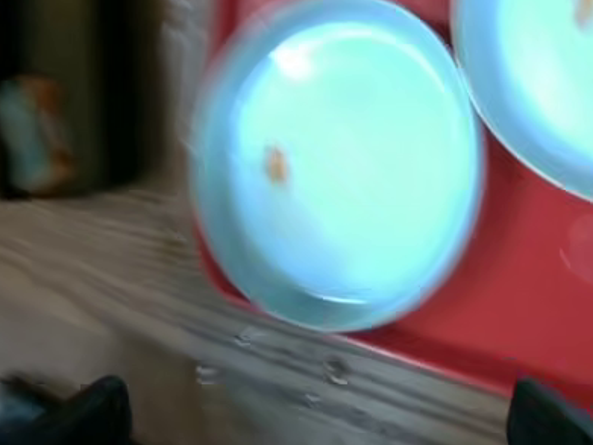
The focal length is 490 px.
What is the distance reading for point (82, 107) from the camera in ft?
1.389

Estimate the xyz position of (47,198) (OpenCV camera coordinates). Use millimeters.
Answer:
(-217, -21, 439)

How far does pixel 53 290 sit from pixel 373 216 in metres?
0.348

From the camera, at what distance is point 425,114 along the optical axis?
0.246m

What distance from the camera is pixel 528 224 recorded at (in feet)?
0.748

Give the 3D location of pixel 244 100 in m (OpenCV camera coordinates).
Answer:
(-0.033, -0.078, 0.319)

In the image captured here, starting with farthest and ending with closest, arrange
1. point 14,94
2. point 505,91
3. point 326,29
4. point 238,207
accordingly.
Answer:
point 14,94 → point 238,207 → point 326,29 → point 505,91

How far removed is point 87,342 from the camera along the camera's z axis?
45.1 cm

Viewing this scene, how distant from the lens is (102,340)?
43.7cm

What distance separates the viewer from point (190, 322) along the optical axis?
0.369m

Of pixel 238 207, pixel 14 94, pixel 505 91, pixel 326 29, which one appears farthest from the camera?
pixel 14 94

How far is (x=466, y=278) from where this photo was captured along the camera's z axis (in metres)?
0.247

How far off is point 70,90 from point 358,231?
0.301 m

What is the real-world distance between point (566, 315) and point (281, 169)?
17.6 centimetres

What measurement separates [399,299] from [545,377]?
7.7 cm

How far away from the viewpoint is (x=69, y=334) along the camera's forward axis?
0.467 meters

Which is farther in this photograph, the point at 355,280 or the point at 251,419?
the point at 251,419

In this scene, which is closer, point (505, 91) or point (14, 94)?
point (505, 91)

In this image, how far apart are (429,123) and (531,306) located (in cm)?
10.1

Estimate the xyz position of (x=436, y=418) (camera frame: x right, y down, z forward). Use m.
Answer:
(0.075, 0.105, 0.262)

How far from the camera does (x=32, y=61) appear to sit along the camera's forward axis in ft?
1.523

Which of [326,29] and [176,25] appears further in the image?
[176,25]

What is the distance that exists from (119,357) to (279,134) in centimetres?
24.9
